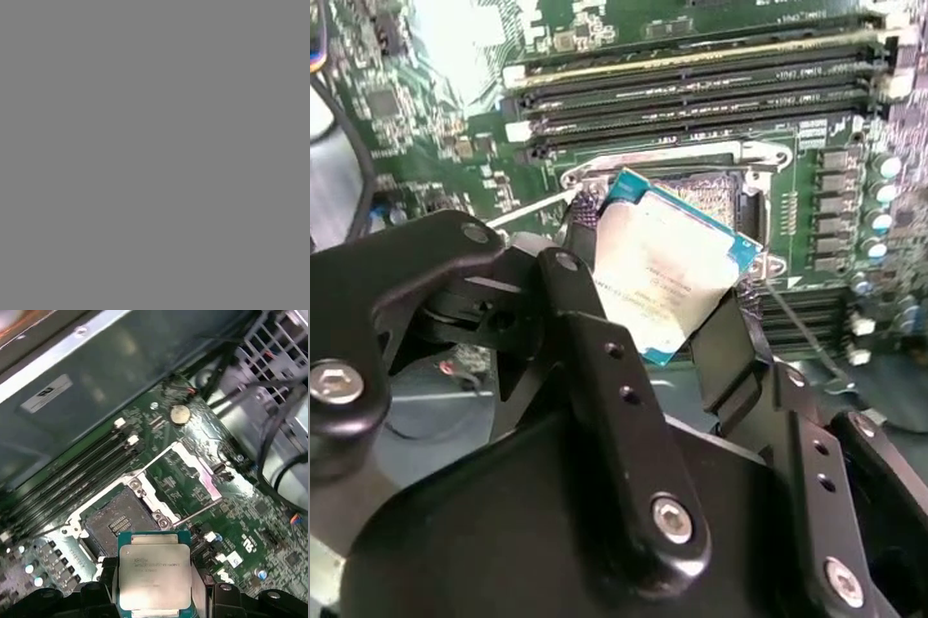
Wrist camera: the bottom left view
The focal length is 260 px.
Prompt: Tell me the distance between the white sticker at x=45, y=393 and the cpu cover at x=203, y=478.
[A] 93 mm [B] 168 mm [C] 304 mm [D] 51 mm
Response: B

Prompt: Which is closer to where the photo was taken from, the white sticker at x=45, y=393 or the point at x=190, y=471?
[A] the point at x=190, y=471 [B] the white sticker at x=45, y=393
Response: B

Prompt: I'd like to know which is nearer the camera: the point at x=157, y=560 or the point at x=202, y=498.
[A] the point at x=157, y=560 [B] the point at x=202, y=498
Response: A

